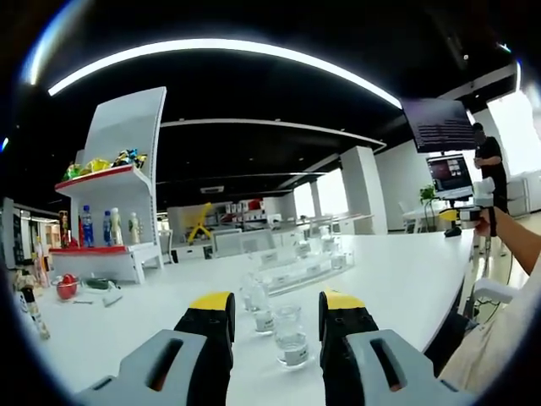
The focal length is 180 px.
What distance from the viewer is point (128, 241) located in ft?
2.481

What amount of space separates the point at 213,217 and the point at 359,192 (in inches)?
181.38

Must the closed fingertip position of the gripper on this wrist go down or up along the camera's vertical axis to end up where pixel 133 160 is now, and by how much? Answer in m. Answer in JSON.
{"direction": "up", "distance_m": 0.299}

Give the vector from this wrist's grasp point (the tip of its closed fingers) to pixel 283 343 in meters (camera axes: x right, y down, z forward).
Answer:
(0.012, 0.121, 0.050)

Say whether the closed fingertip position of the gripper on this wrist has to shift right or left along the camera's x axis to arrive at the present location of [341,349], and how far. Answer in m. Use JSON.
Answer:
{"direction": "right", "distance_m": 0.028}

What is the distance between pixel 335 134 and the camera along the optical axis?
3.903 m

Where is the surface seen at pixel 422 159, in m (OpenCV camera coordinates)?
(3.954, -1.259, 3.522)

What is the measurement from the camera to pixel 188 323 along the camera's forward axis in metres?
0.065

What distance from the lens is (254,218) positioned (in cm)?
575.3

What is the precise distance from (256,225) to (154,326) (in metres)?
5.498

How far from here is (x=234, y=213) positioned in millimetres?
5702

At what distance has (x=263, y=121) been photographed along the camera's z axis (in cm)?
294.2

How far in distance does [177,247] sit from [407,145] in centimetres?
593.2

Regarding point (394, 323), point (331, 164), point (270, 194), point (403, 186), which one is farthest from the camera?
point (270, 194)

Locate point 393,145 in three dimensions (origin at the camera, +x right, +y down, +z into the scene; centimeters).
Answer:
(352.1, -182.8, 430.8)

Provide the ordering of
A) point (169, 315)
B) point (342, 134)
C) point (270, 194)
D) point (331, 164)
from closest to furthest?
point (169, 315), point (342, 134), point (331, 164), point (270, 194)

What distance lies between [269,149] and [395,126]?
332.1cm

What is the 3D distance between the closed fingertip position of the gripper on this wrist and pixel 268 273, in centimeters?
38.0

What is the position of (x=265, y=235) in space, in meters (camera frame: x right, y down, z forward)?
(-0.089, 0.234, 1.399)

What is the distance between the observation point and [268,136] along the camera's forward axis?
368.8cm

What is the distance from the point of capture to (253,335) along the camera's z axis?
0.259 meters

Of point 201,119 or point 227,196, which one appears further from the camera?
point 227,196

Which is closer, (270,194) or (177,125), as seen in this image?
(177,125)

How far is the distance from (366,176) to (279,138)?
2.423 metres

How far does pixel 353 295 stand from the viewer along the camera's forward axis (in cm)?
35.2

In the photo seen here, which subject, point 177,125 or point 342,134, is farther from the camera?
point 342,134

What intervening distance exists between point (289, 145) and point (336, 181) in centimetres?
208.4
